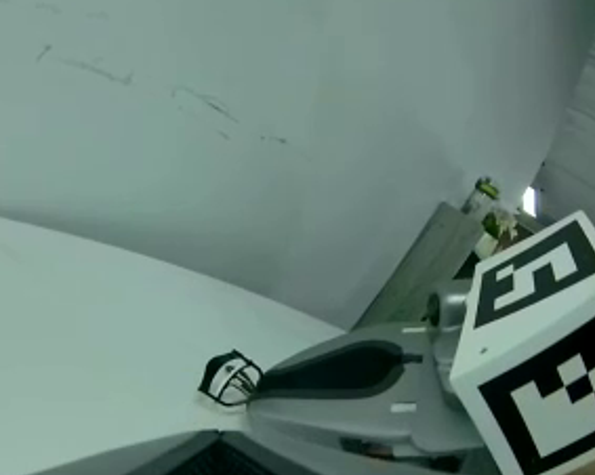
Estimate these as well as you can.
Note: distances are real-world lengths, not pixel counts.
Question: Tell me the distance between pixel x=385, y=167 and pixel x=36, y=370.
Answer: Best guess: 615 millimetres.

Question: how far is it pixel x=444, y=305 to pixel x=34, y=211
Answer: ~352 millimetres

Question: Give me the range from the camera to pixel x=316, y=469.
Answer: Approximately 76 millimetres.

Question: What's the camera's distance to pixel x=295, y=40?
Answer: Roughly 362 millimetres from the viewpoint.

Question: Camera distance of pixel x=444, y=305?
Answer: I'd estimate 149 millimetres.

Question: How far do you reckon pixel x=316, y=469 is from pixel x=295, y=40?
Answer: It comes to 415 millimetres.

Question: farther from camera: pixel x=36, y=370 or pixel x=385, y=167?
Answer: That's pixel x=385, y=167.

Question: Is pixel x=175, y=291 more than 700 millimetres from where the picture was taken? (Y/N)
Answer: N.

